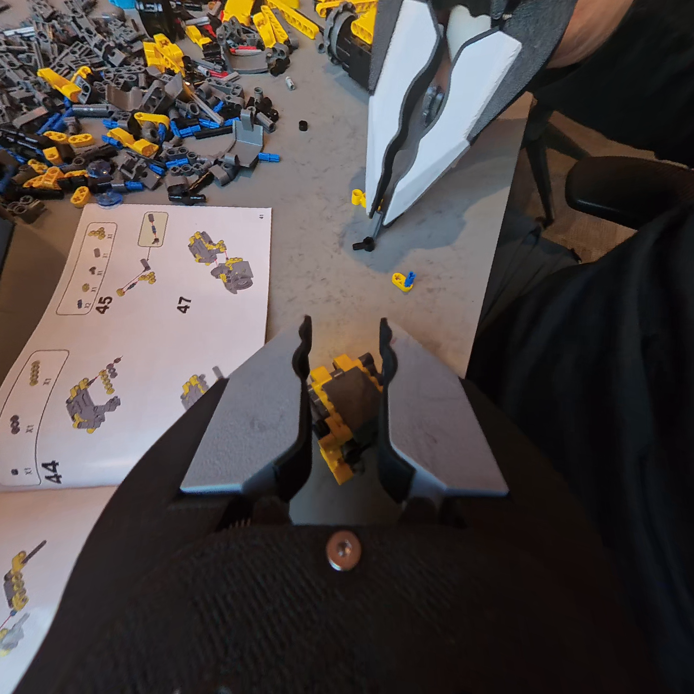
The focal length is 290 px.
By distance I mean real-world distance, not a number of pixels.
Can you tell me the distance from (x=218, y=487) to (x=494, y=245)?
0.241 metres

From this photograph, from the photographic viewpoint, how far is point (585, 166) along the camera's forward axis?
1.059ft

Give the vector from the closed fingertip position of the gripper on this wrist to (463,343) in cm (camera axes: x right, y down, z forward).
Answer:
(7.7, 1.3, 4.0)

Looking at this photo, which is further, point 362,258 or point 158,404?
point 362,258

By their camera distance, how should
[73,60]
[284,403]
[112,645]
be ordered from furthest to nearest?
[73,60]
[284,403]
[112,645]

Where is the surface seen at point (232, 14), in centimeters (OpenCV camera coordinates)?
(-10.9, -31.8, 27.8)

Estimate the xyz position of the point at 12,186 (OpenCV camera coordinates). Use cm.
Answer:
(-22.4, -10.8, 19.5)

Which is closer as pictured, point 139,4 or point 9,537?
point 9,537

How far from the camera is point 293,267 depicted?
0.659 feet

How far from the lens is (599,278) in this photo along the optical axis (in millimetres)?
215

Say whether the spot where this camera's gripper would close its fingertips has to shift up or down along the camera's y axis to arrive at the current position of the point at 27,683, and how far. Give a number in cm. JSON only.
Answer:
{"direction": "down", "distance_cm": 6.1}

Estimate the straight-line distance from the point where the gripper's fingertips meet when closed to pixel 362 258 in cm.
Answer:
7.5

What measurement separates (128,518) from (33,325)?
7.37 inches

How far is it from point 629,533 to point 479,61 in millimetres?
246

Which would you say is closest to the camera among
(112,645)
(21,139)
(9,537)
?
(112,645)

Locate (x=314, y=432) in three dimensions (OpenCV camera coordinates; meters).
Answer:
(-0.016, 0.044, 0.148)

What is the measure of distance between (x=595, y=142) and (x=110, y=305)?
6.070ft

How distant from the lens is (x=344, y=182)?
9.08 inches

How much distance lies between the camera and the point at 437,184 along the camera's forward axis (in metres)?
0.239

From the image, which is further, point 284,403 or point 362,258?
point 362,258

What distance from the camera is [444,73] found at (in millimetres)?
183

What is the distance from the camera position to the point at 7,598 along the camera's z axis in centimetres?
11.5

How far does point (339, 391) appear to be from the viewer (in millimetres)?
157

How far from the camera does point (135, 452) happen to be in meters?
0.144

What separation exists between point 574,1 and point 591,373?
18.3cm

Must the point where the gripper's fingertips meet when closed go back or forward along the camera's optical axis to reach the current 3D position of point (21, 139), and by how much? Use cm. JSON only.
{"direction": "forward", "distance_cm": 5.6}

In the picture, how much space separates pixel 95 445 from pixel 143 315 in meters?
0.074
